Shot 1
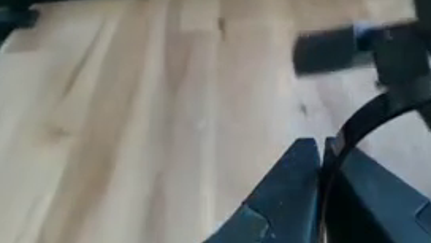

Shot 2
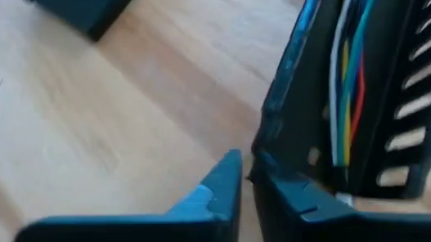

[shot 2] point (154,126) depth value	13.0 centimeters.
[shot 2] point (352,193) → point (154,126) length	9.4 centimeters.
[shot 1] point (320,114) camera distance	31.9 centimeters.
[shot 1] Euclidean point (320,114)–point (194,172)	8.7 centimeters.
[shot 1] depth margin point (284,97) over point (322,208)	26.1 centimeters.
